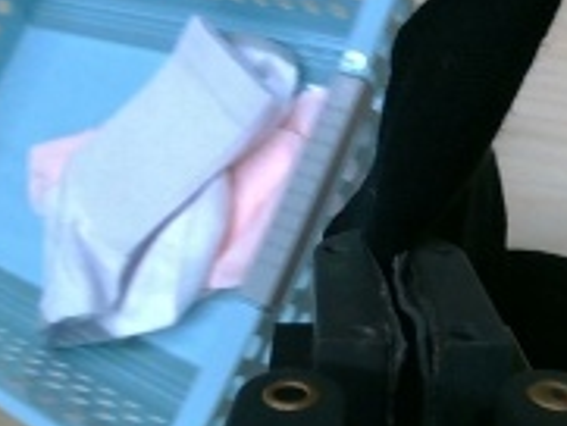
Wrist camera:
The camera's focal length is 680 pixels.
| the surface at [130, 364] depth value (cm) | 31.9 |
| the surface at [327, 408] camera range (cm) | 6.9 |
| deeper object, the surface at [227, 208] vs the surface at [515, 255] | surface at [227, 208] |
